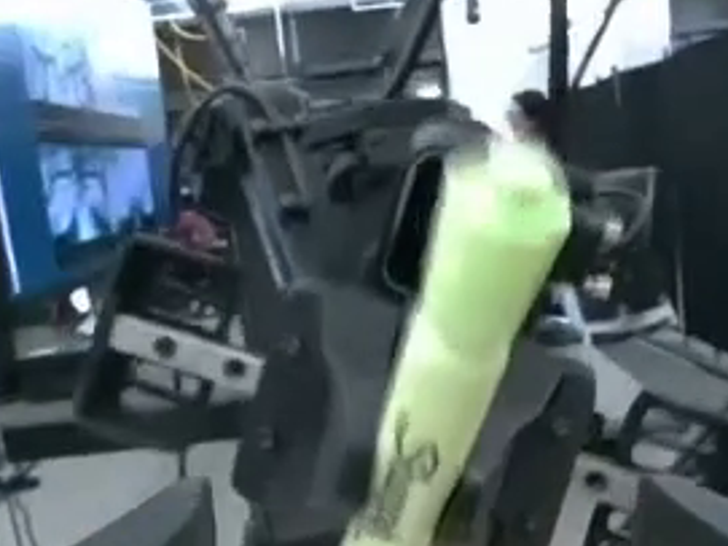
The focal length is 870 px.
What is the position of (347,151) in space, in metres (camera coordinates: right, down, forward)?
(-0.006, -0.043, 0.318)

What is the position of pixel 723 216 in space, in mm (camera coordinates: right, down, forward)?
(1478, -225, 3660)

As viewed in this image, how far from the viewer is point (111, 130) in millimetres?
1216

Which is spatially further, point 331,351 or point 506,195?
point 331,351

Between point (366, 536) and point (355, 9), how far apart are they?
5.11 metres

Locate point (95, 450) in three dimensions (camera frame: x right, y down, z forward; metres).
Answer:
(-0.298, 0.197, 0.941)

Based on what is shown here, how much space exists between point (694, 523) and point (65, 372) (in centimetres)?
93.7

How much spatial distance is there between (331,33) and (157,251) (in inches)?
196.28

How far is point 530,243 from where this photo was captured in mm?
145

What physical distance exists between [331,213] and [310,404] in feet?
0.40

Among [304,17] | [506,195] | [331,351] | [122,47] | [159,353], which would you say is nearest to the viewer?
[506,195]

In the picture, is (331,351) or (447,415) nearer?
(447,415)

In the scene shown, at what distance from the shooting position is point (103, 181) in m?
1.15

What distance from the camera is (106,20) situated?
127.5 centimetres

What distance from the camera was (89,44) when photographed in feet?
3.93

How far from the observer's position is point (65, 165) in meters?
1.05

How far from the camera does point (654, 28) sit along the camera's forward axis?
4.99 meters

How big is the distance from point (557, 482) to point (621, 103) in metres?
3.93

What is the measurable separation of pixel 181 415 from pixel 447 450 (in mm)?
112

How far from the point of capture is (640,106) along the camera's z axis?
3.86 meters

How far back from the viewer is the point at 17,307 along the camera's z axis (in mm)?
911

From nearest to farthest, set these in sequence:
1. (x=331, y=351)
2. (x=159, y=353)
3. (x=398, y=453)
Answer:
(x=398, y=453), (x=331, y=351), (x=159, y=353)

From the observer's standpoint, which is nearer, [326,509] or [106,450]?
[326,509]
